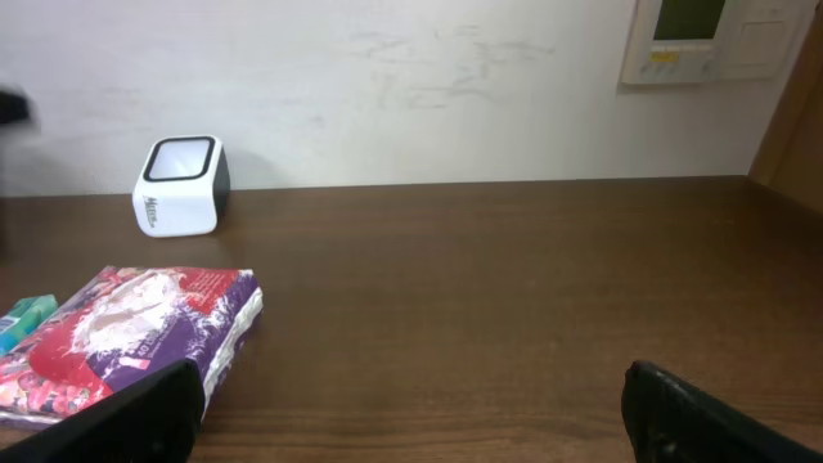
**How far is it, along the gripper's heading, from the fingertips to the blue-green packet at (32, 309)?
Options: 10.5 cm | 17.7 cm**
17.7 cm

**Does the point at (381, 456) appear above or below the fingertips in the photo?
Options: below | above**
below

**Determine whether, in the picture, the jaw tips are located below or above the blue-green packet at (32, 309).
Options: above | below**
below

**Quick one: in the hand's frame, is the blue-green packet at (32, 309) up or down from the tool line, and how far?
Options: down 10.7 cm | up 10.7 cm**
down 10.7 cm

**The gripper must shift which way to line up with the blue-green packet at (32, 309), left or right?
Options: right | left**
left

